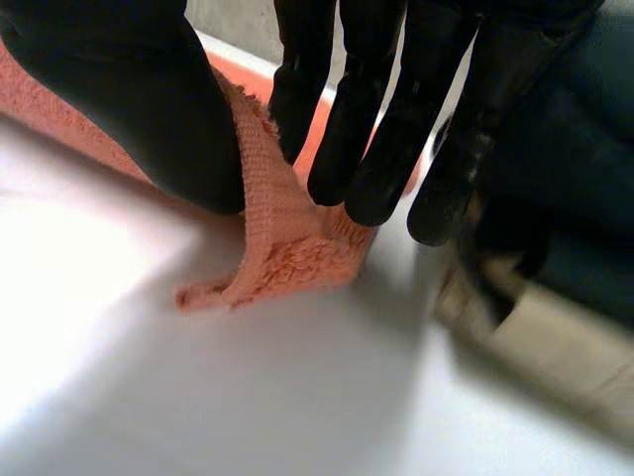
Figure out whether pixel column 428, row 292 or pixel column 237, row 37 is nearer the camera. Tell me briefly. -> Should be pixel column 428, row 292.
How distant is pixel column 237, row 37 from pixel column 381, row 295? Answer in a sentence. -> My estimate is 21.4 inches.
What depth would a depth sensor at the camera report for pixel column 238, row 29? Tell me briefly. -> Somewhere near 22.6 inches.
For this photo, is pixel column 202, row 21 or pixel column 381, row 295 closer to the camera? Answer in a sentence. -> Pretty sure it's pixel column 381, row 295.
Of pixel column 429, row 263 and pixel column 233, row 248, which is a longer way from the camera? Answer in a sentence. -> Pixel column 429, row 263, it's more distant.
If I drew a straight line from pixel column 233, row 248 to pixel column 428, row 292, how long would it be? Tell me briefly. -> About 3.5 inches apart.
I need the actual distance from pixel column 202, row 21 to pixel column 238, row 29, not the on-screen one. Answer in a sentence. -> I'd say 2.4 inches.
